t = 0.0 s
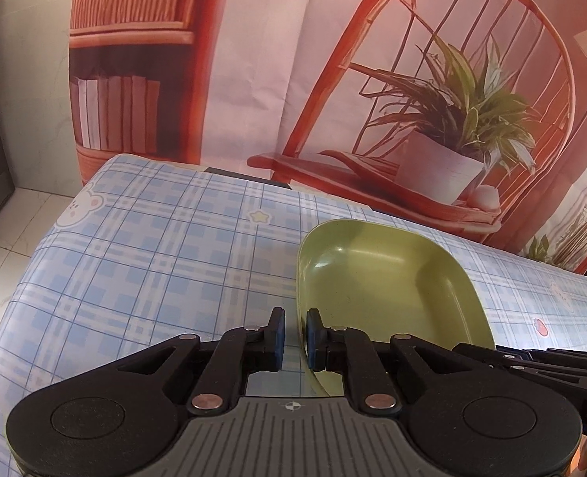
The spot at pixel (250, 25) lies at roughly 10 inches from the camera.
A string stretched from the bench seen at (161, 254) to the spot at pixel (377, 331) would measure 6 inches.
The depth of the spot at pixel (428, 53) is 10 inches.
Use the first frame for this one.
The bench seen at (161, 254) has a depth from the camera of 8 inches.
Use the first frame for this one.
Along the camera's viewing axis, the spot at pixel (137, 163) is 10 inches out.
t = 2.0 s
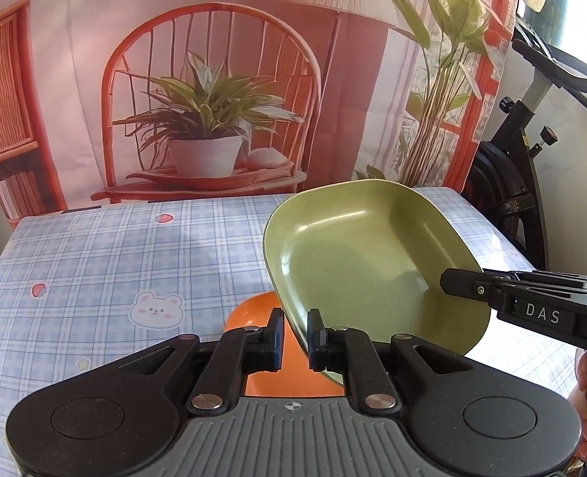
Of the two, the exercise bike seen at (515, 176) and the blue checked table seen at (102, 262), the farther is the exercise bike.
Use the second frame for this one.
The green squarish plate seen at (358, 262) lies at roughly 8 inches from the camera.
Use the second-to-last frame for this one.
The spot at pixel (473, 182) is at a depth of 15 inches.
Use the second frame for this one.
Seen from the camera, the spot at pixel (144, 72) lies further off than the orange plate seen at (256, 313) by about 4 inches.
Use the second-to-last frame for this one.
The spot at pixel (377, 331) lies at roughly 7 inches from the camera.
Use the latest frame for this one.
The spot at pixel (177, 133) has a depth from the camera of 19 inches.
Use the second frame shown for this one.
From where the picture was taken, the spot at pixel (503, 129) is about 27 inches away.
